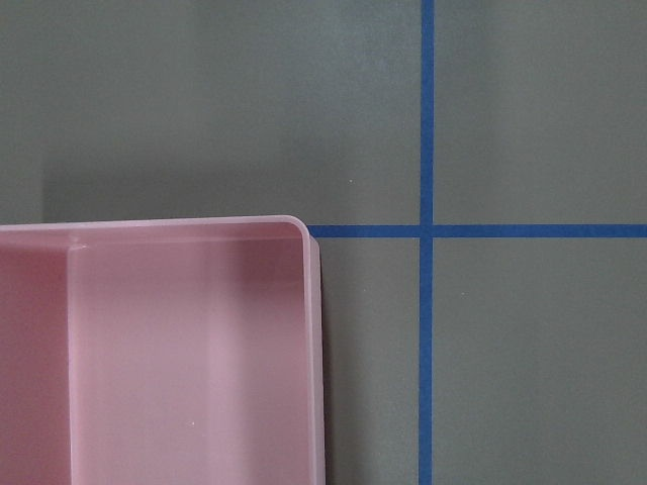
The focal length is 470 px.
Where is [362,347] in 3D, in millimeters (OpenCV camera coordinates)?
(31, 86, 379)

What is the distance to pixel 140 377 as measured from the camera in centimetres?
39.9

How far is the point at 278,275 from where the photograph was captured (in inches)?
15.19

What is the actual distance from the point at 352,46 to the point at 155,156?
191 mm

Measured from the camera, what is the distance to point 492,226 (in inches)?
14.43

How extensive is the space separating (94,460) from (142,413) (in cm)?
6.1

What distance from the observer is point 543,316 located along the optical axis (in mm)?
361

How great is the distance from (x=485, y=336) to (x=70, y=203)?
37.1 centimetres

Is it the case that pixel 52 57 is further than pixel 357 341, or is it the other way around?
pixel 52 57

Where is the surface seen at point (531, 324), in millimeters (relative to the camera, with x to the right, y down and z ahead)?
(160, 65, 362)

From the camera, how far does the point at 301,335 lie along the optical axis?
38.3 cm

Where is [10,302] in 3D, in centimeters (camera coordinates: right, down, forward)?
(-23.8, 4.7, 35.3)

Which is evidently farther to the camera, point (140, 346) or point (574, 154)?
point (140, 346)

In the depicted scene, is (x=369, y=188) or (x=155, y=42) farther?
(x=155, y=42)

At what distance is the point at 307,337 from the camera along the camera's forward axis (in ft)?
0.918

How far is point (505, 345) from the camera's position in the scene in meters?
0.364

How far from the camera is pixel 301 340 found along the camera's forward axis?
1.255 ft

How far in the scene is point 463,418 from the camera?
1.206 ft

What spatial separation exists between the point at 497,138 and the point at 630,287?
0.150 metres

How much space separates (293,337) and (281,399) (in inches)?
2.03

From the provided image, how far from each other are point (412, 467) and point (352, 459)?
0.048 metres
